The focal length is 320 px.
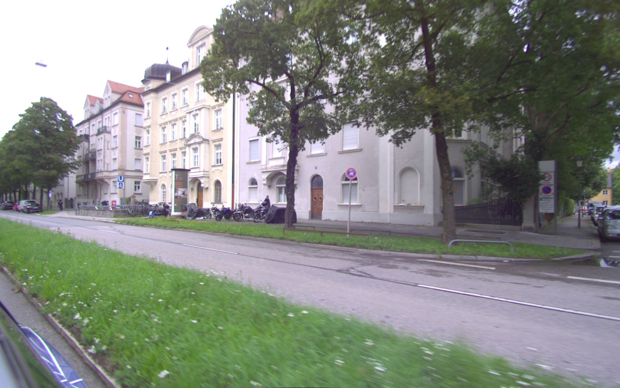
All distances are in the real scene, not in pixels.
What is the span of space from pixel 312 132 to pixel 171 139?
94.3 feet

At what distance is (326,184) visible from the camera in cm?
2371

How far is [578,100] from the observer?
1012cm

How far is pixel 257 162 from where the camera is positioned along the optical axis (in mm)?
28856

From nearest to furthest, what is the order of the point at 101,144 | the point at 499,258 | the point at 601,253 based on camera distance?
the point at 499,258 → the point at 601,253 → the point at 101,144

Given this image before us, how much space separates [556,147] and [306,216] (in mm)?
16010

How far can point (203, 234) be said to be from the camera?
1625cm

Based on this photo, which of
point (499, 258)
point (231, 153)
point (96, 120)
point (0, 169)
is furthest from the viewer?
point (0, 169)

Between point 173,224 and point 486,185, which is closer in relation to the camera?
point 486,185

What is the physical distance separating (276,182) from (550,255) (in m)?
20.6

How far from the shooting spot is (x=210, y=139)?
112 ft

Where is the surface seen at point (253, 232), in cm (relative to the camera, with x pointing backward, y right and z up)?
(-1436, -232, -174)

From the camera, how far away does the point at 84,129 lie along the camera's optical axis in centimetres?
6369

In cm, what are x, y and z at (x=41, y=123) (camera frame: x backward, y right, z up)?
(-5517, -4514, 1157)

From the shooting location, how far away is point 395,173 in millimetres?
19964

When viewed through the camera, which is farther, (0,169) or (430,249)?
(0,169)

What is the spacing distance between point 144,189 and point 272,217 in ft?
134

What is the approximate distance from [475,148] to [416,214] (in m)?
4.70

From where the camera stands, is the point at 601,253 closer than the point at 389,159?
Yes

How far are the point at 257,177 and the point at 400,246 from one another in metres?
20.5

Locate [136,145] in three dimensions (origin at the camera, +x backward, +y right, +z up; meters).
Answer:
(-53.02, -27.70, 7.61)

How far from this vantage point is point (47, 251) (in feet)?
22.1

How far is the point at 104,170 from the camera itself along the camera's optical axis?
5298 centimetres
